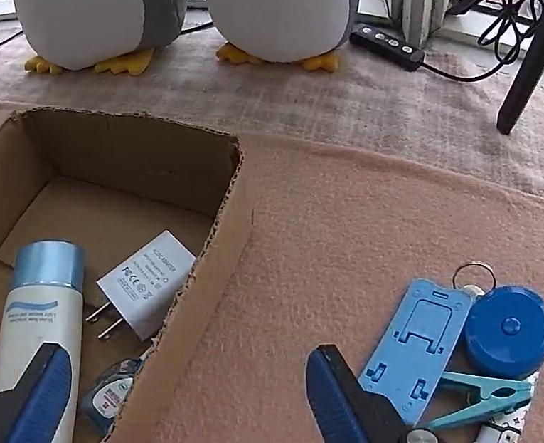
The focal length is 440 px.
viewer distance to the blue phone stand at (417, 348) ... 19.9 cm
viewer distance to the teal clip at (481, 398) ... 17.6 cm
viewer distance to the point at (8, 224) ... 25.7 cm
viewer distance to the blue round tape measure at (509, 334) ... 18.9 cm
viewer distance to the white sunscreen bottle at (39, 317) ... 19.1 cm
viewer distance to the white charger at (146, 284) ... 20.3 cm
